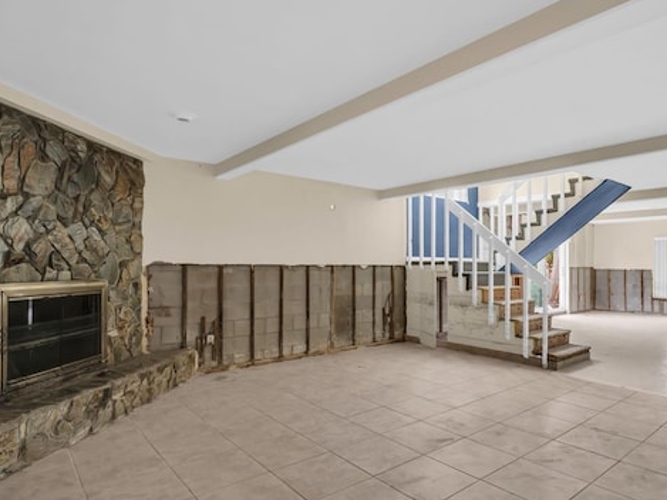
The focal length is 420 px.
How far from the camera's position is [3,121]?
3305 millimetres

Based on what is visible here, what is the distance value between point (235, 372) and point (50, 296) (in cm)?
224

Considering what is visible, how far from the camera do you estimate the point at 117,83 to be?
3040 millimetres

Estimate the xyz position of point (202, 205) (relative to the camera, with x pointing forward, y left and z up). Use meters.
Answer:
(5.21, 1.53, 0.53)

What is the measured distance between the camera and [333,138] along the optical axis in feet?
13.3

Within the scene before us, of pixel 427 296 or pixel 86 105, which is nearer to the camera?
pixel 86 105

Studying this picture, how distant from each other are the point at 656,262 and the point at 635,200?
5408mm

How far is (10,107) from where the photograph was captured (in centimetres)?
335

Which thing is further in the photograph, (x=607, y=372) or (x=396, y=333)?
(x=396, y=333)

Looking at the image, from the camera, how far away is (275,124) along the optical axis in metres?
3.77

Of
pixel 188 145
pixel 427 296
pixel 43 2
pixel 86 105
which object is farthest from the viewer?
pixel 427 296

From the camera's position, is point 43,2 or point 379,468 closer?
point 43,2

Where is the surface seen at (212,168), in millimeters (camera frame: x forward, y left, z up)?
(5239, 1424, 977)

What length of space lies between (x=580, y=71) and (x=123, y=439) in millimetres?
4077

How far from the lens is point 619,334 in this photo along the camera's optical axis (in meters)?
7.54

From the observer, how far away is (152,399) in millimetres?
4143

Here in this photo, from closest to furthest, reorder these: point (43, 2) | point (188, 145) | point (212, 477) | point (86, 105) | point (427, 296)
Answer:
point (43, 2)
point (212, 477)
point (86, 105)
point (188, 145)
point (427, 296)

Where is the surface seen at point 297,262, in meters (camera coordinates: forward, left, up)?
(5.94, 0.47, -0.17)

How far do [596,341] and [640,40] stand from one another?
241 inches

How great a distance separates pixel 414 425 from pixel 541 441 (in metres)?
0.96

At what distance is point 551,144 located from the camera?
412cm

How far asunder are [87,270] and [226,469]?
92.9 inches

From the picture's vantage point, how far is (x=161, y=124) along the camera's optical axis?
387cm
